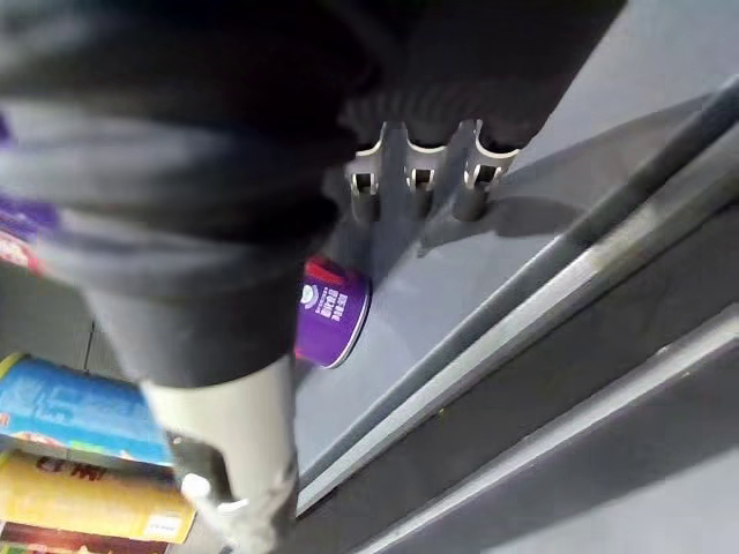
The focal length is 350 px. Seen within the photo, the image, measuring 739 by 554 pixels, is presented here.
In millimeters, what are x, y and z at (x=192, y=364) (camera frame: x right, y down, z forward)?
(-31, 14, 66)

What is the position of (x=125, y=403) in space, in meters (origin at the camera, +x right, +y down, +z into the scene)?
(-0.216, 0.105, 0.325)

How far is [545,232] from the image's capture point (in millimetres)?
135

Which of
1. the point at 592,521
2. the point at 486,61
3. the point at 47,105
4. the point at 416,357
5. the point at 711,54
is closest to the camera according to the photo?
the point at 47,105

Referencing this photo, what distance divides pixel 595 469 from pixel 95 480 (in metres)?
0.493

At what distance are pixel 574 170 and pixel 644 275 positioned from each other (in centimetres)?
4.5

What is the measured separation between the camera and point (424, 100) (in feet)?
0.244

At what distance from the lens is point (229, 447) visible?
7.8cm

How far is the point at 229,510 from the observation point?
0.087 meters

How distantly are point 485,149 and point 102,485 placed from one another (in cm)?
51.4

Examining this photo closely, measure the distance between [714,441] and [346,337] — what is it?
0.542ft

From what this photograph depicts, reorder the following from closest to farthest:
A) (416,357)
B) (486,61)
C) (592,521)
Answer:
(486,61), (592,521), (416,357)

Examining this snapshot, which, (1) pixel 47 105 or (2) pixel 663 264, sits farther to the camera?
(2) pixel 663 264

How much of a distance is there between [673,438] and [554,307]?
0.177ft

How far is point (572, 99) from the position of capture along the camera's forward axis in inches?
5.34

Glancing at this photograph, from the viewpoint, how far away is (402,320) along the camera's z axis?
0.650ft

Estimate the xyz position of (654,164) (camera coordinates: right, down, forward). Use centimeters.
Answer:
(9.4, -4.0, 11.1)

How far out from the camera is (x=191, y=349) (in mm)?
64

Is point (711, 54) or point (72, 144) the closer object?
point (72, 144)

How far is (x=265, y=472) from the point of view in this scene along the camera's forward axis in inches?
3.36

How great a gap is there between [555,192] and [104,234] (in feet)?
0.469

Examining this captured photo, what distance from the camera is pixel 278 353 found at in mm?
72

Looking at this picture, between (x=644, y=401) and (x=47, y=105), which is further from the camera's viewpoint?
(x=644, y=401)
